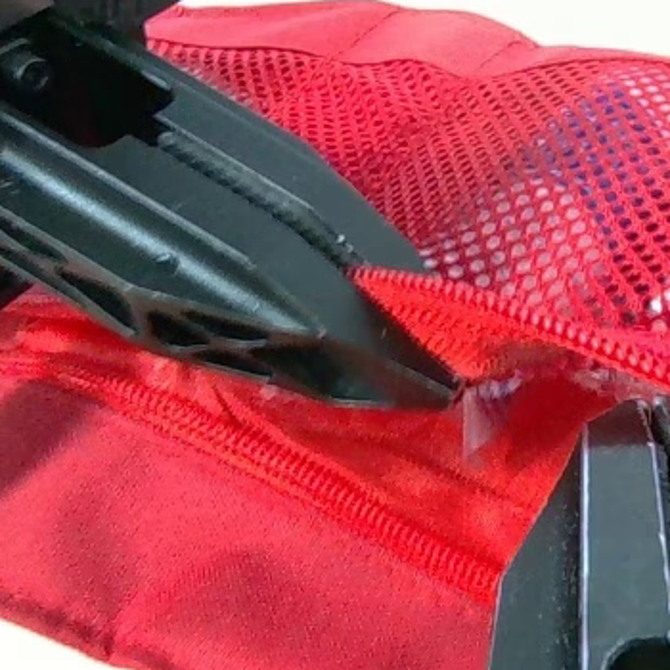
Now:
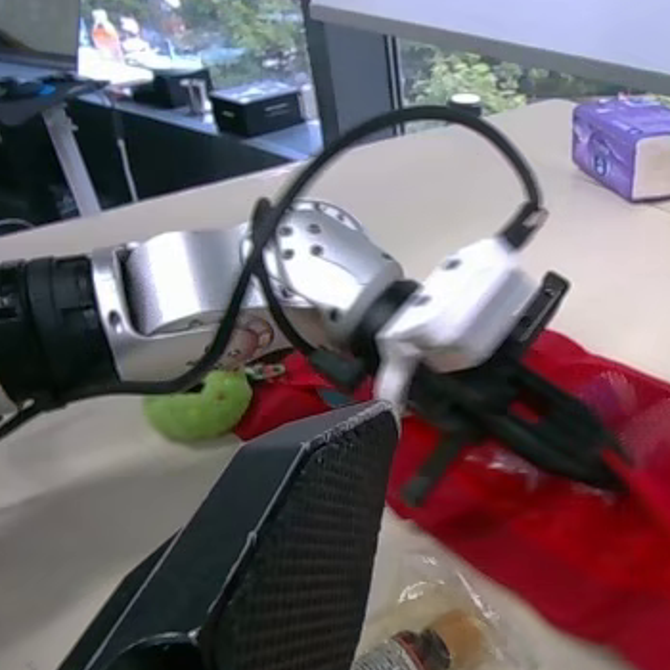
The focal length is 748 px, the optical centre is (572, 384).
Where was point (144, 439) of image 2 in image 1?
out of view
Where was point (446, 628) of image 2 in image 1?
out of view
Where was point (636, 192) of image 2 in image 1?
out of view
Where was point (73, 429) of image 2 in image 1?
out of view
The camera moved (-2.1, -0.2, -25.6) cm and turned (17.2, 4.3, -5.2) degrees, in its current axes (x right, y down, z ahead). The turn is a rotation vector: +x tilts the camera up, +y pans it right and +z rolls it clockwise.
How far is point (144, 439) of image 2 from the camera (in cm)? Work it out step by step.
In image 1: out of view, so can't triangulate
Depth by eye ≈ 40.2 cm
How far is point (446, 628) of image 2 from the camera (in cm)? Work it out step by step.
In image 1: out of view, so can't triangulate
Depth by eye ≈ 29.7 cm
